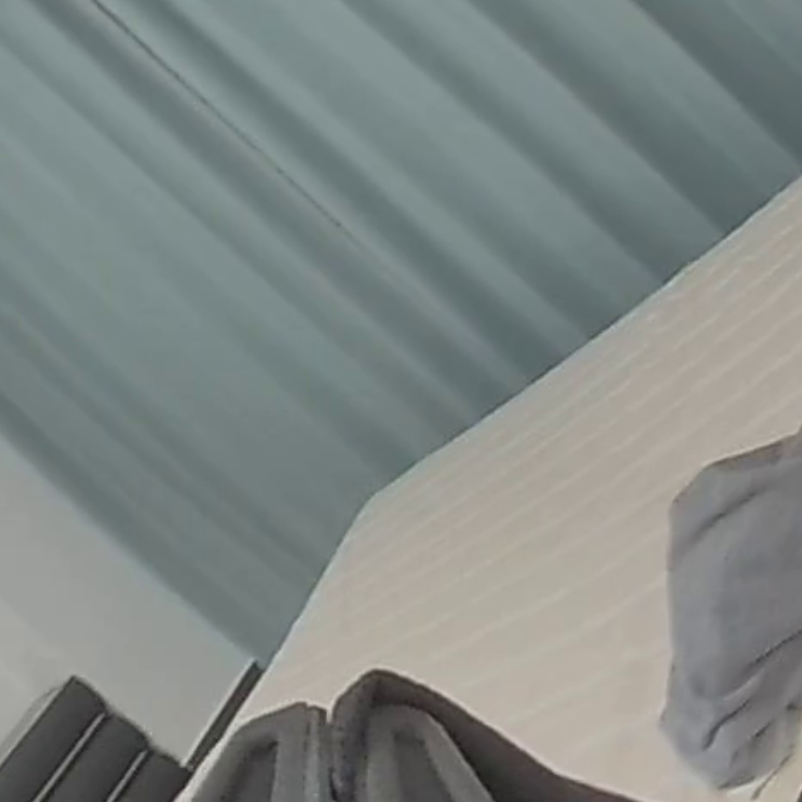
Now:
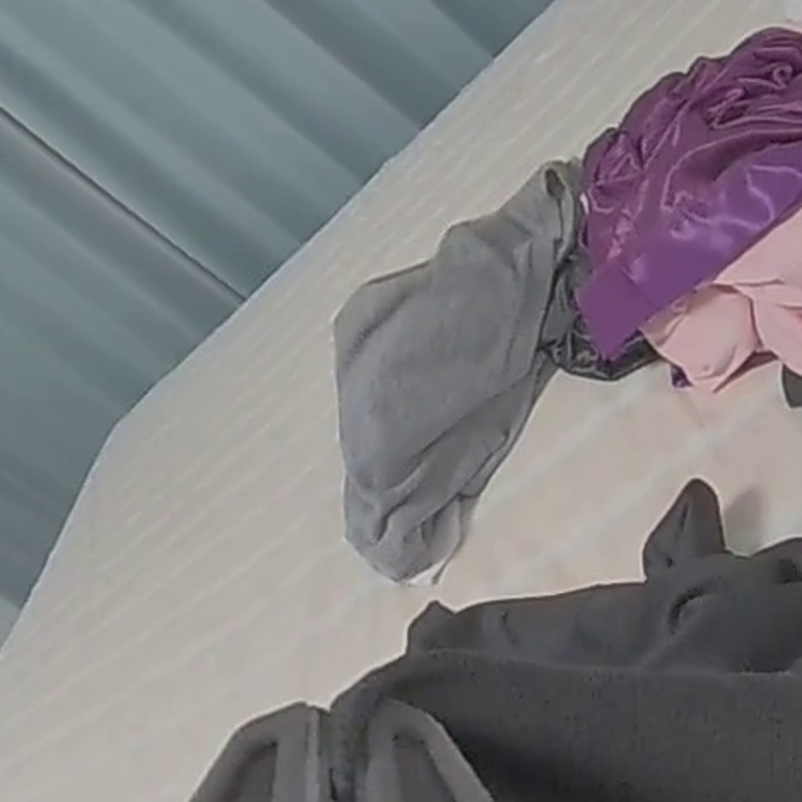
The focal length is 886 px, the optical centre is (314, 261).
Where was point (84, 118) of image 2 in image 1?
[365, 186]
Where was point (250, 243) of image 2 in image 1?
[525, 325]
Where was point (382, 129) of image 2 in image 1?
[674, 220]
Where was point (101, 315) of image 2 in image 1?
[367, 379]
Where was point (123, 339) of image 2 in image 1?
[386, 405]
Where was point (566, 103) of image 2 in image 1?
out of view
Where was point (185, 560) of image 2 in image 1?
[456, 681]
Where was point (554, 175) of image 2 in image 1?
out of view
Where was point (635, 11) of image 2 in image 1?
out of view
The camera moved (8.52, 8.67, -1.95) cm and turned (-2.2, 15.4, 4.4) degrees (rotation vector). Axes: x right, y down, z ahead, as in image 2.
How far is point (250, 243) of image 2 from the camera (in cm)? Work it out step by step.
Match in image 1: (525, 325)
Lens distortion: small
Without the rotation = (525, 325) rotated by (2.2, -15.4, -4.4) degrees = (286, 283)
Parallax in y = 283 − 243 = 40 px
Pixels from centre = 283 − 261 = 22 px
Depth = (focal length × move down − pixels from centre × move ahead) ÷ parallax = (886 × 8.67 − 22 × (-1.95)) ÷ 40 = (7681.62 − (-42.9)) ÷ 40 = 7724.52 ÷ 40 = 193.1 cm
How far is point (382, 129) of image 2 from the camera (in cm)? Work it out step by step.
Match in image 1: (674, 220)
Lens distortion: too large to triangulate
Estimated depth ≈ 175.3 cm
